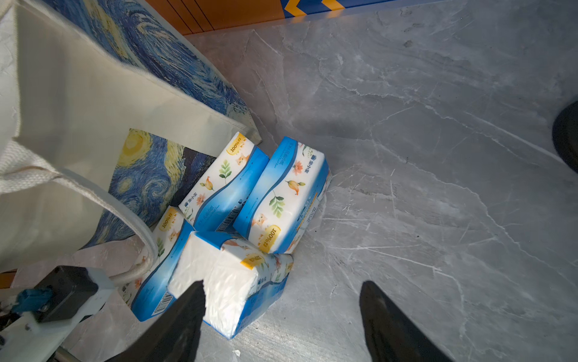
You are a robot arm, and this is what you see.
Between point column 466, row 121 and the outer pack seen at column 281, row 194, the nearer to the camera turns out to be the outer pack seen at column 281, row 194.
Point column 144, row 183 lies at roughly 10.4 inches from the camera.
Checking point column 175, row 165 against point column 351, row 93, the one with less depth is point column 175, row 165.
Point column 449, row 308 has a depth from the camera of 9.5 inches.
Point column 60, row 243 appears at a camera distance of 7.4 inches.
